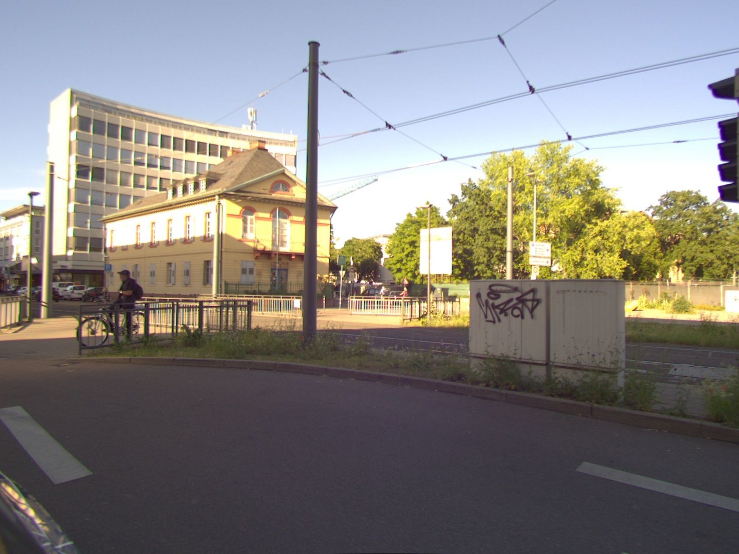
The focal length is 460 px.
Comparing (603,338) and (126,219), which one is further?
(126,219)

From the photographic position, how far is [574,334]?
5594 mm

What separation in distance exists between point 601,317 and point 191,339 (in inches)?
327

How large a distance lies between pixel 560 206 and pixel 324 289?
33.0 metres

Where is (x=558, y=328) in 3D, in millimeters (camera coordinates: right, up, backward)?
(2390, -635, -5713)

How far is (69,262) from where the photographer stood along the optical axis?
2476 inches

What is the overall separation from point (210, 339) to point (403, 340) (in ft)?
14.0

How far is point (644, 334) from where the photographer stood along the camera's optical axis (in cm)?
500

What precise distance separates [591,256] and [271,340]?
58.4m

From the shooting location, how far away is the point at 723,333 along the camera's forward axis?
11.5 metres

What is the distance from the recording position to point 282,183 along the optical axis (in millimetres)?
40793

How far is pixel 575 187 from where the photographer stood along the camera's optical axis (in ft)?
211

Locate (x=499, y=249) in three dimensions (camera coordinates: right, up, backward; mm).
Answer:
(20496, 4252, -71495)

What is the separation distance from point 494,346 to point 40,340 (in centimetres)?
998

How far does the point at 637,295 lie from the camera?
4468cm

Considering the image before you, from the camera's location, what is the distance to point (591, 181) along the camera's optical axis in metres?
60.1

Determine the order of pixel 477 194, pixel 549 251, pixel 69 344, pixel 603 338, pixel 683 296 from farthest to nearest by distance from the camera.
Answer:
pixel 477 194, pixel 683 296, pixel 549 251, pixel 69 344, pixel 603 338

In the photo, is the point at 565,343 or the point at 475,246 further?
the point at 475,246

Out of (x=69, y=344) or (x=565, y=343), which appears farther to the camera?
(x=69, y=344)

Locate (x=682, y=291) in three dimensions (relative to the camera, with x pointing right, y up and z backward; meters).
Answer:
(29.57, -1.34, -42.08)

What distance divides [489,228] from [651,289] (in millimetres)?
25883

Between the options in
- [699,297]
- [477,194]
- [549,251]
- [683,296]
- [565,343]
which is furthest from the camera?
[477,194]

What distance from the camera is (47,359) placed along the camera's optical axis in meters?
8.08
